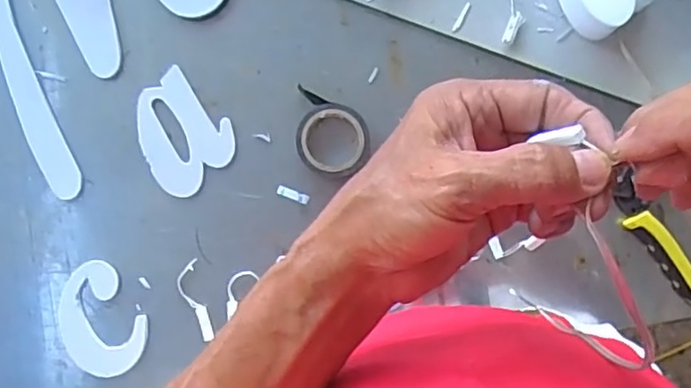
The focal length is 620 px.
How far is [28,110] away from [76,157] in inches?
2.06

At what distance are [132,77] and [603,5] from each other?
36.5 cm

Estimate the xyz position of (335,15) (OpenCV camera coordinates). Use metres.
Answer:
(-0.008, -0.142, 0.492)

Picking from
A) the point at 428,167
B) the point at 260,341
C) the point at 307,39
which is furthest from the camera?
the point at 307,39

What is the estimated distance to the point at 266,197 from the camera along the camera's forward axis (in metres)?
0.497

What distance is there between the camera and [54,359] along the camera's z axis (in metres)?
0.501

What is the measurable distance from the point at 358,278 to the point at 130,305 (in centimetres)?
29.2

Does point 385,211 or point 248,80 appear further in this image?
point 248,80

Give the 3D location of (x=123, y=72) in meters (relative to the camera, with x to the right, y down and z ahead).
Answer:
(-0.177, -0.097, 0.499)

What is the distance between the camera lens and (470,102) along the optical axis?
264mm

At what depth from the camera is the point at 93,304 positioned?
0.492m

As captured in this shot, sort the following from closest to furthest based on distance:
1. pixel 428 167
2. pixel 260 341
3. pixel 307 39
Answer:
pixel 428 167 < pixel 260 341 < pixel 307 39

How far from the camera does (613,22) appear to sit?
1.483 feet

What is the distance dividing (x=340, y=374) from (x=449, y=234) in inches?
3.95

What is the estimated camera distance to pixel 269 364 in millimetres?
269

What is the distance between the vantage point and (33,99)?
0.497 meters

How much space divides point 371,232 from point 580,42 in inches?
12.83

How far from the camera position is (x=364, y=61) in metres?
0.497

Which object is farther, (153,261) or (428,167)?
(153,261)

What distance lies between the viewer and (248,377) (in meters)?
0.268

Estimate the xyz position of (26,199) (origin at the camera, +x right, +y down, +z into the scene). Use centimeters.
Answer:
(-25.4, 0.5, 50.0)

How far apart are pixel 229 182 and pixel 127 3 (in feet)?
0.539

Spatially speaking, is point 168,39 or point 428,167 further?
point 168,39
